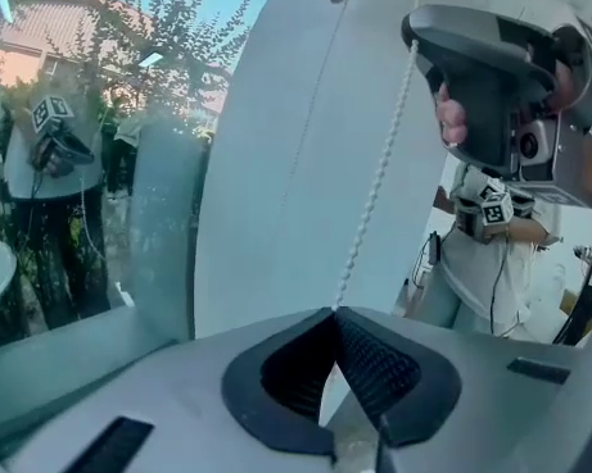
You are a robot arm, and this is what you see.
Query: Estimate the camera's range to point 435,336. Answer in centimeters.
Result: about 5.9cm
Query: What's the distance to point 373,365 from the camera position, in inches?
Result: about 2.8in
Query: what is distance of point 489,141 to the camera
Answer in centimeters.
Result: about 8.0cm
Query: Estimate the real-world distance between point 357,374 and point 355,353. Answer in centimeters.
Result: about 1.4cm
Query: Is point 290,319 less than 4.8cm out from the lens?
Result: no
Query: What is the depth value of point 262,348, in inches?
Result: about 2.7in
